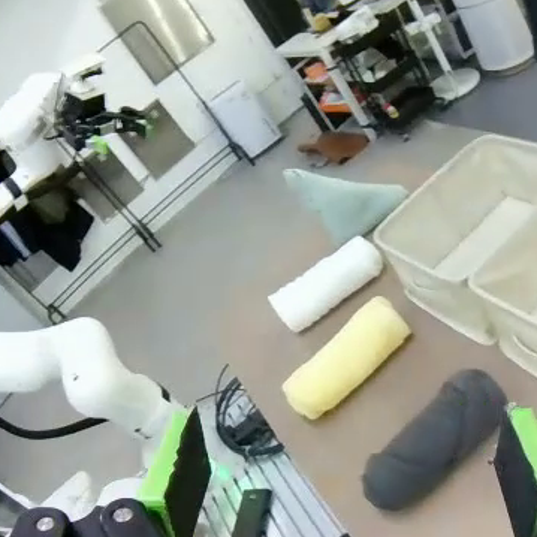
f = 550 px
(1) If the frame stays fixed, which way must the picture move to put the dark grey roll in the centre, left or right?
Solution: left
(2) Seen through the back of a slide of this image, which side holds the dark grey roll, right or left?
Solution: left
